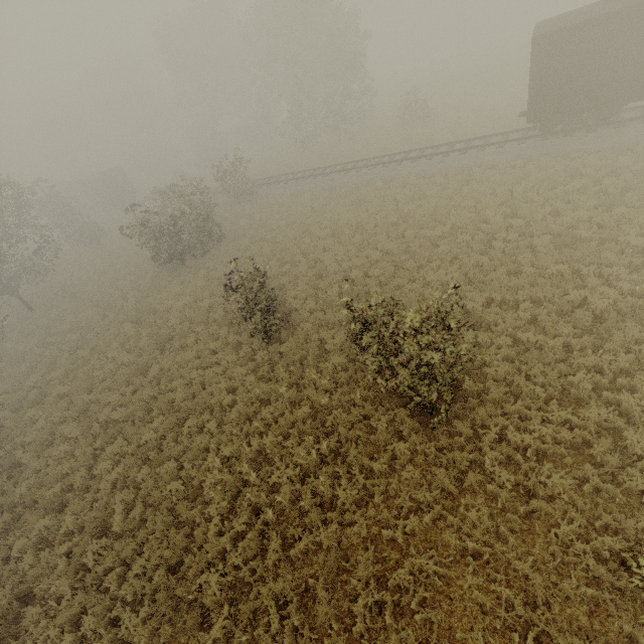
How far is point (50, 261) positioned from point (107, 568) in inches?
996

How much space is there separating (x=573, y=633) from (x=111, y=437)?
1395cm

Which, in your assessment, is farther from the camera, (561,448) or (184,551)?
(184,551)

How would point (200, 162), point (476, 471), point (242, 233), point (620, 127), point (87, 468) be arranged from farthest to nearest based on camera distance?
1. point (200, 162)
2. point (242, 233)
3. point (620, 127)
4. point (87, 468)
5. point (476, 471)

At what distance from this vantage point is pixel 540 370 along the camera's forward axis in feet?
27.7

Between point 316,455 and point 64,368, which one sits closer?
point 316,455

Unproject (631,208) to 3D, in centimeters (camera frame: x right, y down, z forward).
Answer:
(1134, -415, 1180)

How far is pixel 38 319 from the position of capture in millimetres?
24375

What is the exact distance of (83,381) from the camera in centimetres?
1505

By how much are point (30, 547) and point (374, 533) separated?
10511 millimetres

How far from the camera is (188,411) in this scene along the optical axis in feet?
37.9

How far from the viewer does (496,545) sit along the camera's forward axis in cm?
630

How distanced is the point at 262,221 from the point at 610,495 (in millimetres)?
22368

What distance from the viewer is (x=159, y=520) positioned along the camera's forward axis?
28.4ft

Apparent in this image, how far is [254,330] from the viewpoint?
14086 mm

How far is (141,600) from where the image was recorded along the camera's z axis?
7.84 m

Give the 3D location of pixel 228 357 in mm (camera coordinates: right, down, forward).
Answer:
(-3695, 1418, 12781)

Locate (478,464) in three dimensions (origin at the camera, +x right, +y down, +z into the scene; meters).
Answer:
(3.70, 3.36, 7.61)

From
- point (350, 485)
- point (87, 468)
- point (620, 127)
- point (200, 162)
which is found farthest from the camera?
point (200, 162)

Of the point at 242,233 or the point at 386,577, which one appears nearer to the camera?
the point at 386,577

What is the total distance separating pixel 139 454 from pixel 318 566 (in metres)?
7.04
